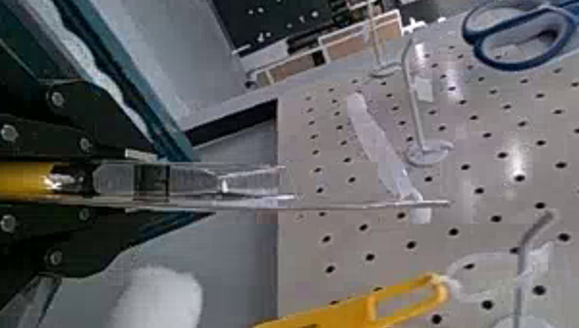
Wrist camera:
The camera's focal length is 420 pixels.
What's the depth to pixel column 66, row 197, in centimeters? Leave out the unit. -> 11.4
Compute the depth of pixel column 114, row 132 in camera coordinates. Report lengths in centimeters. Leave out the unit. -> 13.1
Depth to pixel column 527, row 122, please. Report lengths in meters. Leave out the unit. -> 0.320
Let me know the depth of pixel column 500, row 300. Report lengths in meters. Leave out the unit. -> 0.220
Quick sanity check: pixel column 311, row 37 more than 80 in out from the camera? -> yes
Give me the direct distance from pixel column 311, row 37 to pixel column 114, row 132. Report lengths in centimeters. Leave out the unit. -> 466.7
